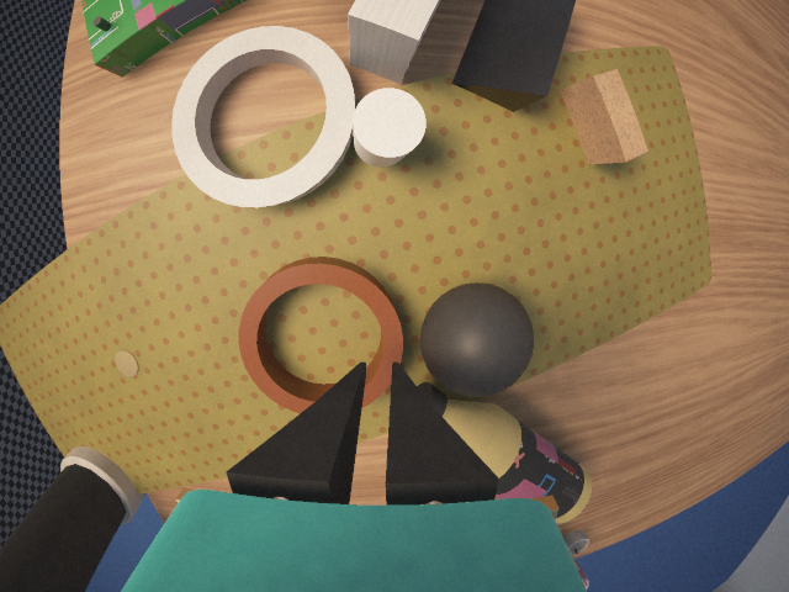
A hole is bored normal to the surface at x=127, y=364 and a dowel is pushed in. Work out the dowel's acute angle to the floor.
90 deg

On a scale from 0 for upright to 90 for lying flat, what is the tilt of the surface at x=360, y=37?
0 deg

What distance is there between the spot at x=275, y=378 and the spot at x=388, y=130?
159 mm

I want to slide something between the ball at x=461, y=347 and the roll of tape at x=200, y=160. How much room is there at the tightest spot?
92 mm

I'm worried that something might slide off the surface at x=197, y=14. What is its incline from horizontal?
90 deg

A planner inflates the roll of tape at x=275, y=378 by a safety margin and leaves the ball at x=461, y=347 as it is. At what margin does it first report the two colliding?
10 mm

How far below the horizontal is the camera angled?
74 deg

